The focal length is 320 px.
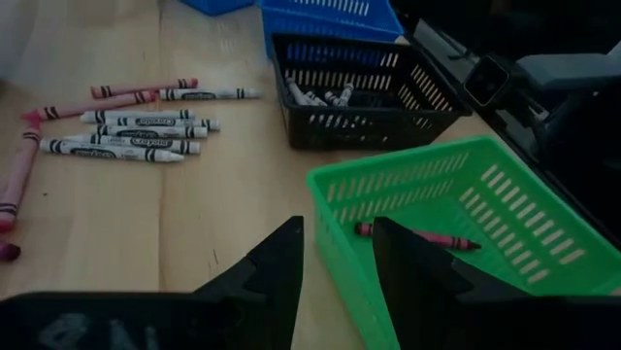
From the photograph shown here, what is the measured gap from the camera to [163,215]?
0.201 metres

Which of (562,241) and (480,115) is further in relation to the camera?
(480,115)

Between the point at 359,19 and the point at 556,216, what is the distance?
1.068 feet

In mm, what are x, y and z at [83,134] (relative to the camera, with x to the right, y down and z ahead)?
(-169, -32, 230)

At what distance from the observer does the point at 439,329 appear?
6.4 centimetres

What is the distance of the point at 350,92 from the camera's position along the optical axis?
305mm

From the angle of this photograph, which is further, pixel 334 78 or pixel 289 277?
pixel 334 78

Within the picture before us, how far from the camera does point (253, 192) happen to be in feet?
0.743

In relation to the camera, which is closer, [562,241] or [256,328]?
[256,328]

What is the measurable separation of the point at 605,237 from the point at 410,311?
0.961 ft

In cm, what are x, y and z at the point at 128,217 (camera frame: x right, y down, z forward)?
(-11.5, 2.5, 19.5)

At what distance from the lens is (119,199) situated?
20.2 centimetres

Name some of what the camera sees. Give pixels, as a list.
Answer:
- dark red crayon (442, 239)

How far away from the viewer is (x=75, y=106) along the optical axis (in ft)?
0.790

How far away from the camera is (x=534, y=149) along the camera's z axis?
0.325m

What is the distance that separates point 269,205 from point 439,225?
12.8cm

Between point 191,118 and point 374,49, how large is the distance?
0.184 m

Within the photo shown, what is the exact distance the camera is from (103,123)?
23.9cm
